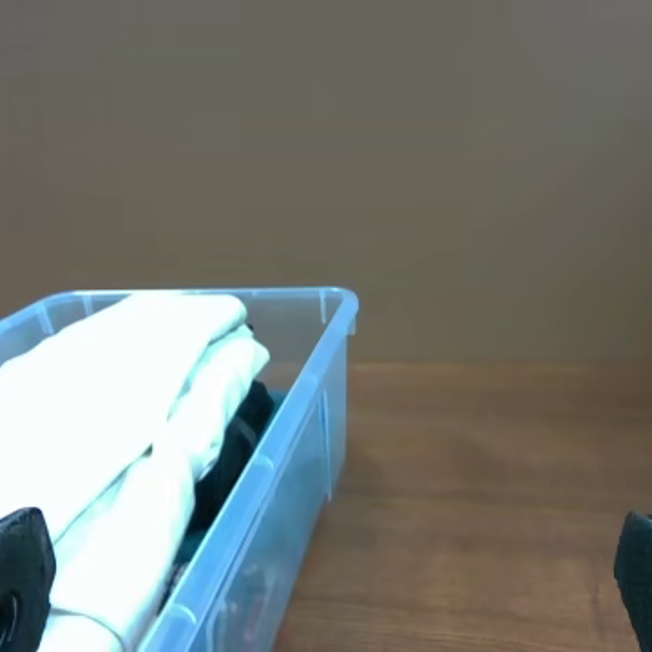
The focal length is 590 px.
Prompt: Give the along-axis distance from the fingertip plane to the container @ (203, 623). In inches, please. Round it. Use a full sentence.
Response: Moving straight along its axis, the tool tip reaches the level of the container @ (203, 623) after 2 in.

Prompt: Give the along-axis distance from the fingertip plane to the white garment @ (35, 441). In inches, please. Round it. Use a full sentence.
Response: Moving straight along its axis, the tool tip reaches the level of the white garment @ (35, 441) after 6 in.

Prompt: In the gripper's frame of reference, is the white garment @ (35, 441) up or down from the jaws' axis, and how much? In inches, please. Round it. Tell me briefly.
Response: It's 4 in down in the gripper's frame.

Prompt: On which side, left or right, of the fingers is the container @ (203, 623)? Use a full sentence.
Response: To bring the tool in line with the container @ (203, 623), nudge it left.

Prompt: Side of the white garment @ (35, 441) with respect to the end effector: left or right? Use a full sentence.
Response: In this image, the white garment @ (35, 441) sits on the gripper's left.

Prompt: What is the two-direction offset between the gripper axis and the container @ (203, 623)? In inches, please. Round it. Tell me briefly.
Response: Shift 2 in left and 4 in down.

